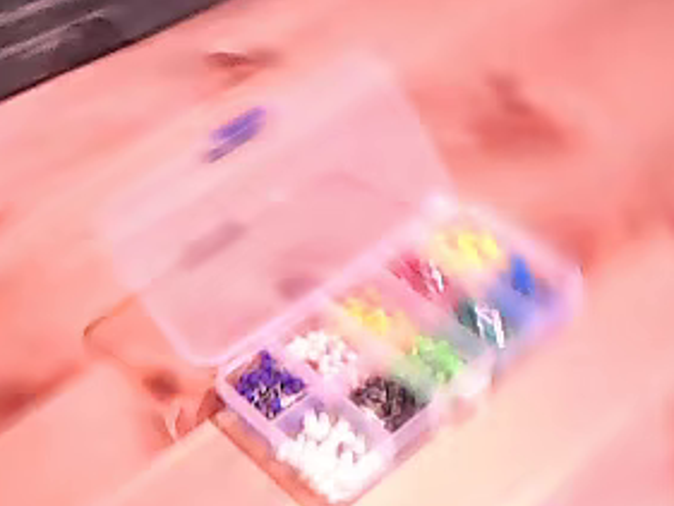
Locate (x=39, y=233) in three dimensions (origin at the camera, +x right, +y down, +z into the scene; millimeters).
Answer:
(-118, -7, 435)

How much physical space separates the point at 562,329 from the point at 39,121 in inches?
9.64

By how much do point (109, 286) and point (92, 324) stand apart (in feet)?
0.07

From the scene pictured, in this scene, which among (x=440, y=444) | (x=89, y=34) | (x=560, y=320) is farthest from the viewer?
(x=89, y=34)

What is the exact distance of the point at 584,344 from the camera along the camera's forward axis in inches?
15.31

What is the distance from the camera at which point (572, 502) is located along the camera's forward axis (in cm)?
34.2

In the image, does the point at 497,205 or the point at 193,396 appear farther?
the point at 497,205

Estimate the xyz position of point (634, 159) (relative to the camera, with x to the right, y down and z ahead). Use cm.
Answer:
(12.5, -3.9, 46.0)

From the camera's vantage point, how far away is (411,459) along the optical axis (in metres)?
0.35

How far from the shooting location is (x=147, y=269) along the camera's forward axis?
1.378ft

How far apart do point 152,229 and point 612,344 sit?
0.598 ft

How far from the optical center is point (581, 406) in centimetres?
36.9

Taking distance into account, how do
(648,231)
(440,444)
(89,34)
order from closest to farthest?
(440,444), (648,231), (89,34)

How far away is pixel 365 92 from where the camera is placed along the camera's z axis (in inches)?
16.87

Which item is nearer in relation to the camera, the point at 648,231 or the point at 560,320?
the point at 560,320

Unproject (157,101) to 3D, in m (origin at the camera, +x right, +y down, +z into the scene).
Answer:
(-0.079, -0.066, 0.492)

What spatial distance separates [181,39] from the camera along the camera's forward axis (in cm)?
52.5

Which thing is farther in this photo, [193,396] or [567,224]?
[567,224]

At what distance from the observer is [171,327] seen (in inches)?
15.69

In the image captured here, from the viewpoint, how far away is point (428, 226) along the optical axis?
418mm

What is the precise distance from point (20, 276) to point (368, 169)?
147 mm

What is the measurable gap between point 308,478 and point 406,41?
25.1 cm

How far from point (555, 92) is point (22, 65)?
235 mm
